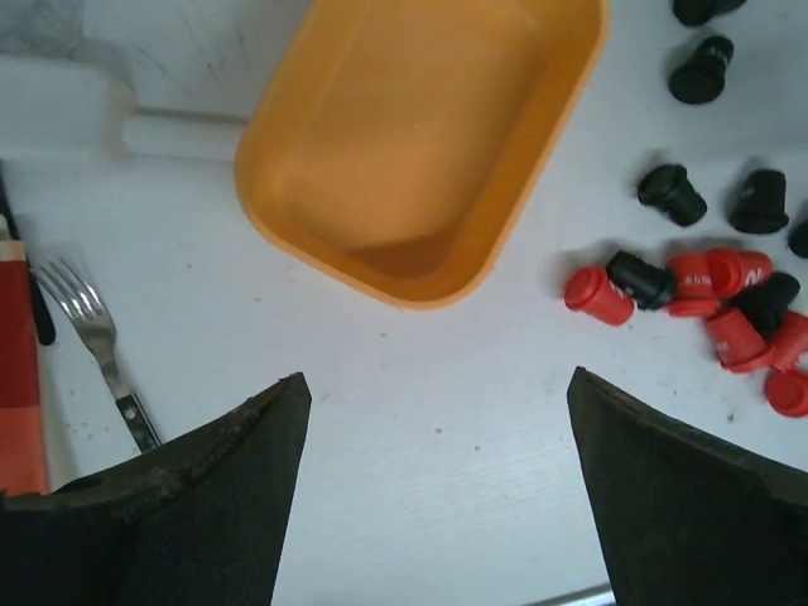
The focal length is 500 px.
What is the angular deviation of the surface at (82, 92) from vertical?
85 degrees
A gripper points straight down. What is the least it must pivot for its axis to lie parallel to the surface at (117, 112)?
6 degrees
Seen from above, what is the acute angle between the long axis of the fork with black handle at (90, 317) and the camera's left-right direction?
60 degrees
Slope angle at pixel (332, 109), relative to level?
2 degrees
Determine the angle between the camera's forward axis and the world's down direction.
7 degrees
